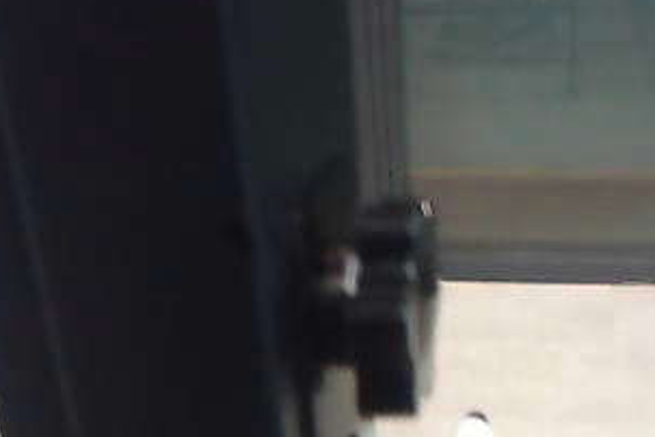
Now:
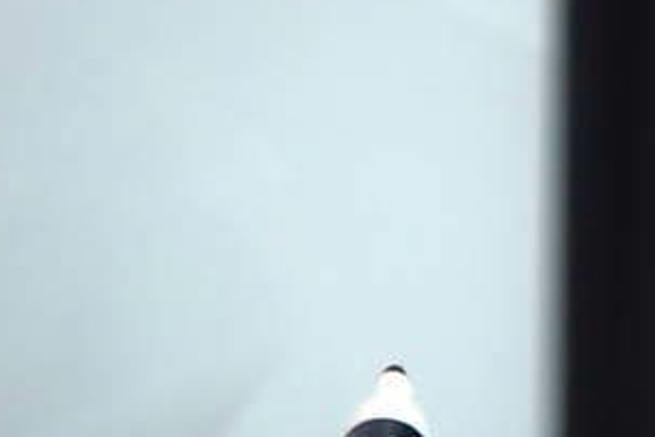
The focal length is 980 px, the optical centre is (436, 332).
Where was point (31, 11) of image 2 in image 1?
out of view
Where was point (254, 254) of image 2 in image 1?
out of view
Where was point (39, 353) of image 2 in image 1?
out of view
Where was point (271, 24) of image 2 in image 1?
out of view
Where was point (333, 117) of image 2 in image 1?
out of view
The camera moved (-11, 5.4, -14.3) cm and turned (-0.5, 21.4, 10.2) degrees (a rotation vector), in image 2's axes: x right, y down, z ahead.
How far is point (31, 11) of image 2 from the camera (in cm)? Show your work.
Same point in image 1: out of view, so can't triangulate
Estimated depth ~ 18.0 cm
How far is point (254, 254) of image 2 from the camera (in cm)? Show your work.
Same point in image 1: out of view, so can't triangulate
Estimated depth ~ 21.4 cm
